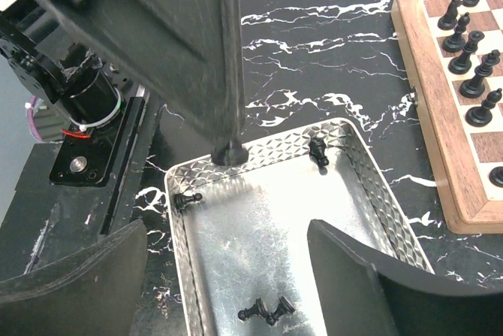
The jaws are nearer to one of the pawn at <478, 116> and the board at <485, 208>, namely the board.
